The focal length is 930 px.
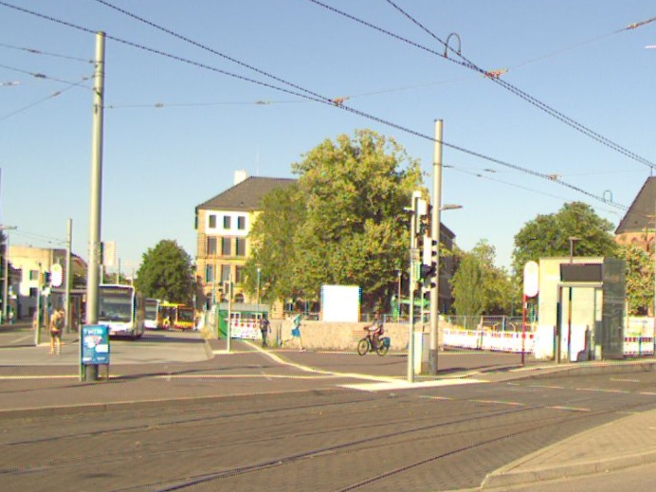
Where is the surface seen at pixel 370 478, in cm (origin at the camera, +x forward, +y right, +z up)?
(886, 40, -215)

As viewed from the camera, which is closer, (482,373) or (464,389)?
(464,389)

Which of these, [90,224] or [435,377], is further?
[435,377]

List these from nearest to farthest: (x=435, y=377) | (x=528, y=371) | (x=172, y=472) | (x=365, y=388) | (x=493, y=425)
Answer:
(x=172, y=472) < (x=493, y=425) < (x=365, y=388) < (x=435, y=377) < (x=528, y=371)

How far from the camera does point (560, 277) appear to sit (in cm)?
3437

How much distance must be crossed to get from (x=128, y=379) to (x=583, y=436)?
11.3m

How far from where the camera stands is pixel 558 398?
18.3 meters

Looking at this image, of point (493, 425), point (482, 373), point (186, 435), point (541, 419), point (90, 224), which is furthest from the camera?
point (482, 373)

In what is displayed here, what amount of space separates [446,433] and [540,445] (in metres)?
2.11

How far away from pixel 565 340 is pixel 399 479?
3049cm

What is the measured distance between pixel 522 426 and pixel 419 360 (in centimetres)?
1416

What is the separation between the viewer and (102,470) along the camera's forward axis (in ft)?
29.8

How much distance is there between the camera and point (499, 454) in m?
10.6

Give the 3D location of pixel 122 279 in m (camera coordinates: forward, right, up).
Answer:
(54.07, -11.69, -1.87)

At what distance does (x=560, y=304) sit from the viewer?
39232 mm

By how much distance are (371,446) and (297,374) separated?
10.8 metres

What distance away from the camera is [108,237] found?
71.5ft

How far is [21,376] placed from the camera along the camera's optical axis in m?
21.2

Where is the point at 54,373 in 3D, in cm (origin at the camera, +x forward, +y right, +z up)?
(2154, -623, -283)

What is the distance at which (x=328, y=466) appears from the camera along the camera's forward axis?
31.3ft

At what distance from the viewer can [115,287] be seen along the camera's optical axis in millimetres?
52223

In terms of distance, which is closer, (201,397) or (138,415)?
(138,415)

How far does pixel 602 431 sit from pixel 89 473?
254 inches
